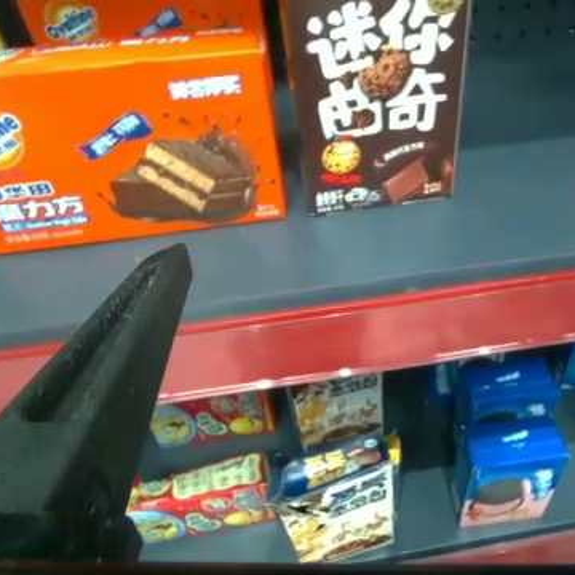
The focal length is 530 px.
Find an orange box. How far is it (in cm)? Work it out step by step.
Location: (98, 141)
Edge pixels: (71, 45), (95, 241)
Apparent span = sqrt((95 - 71)^2 + (241 - 45)^2) = 197 px
True span: about 11.4 cm
Distance = focal length * true span / apparent span = 530 * 11.4 / 197 = 30.7 cm
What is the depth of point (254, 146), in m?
0.29
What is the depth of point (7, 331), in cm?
28.4
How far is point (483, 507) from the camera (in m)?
0.60
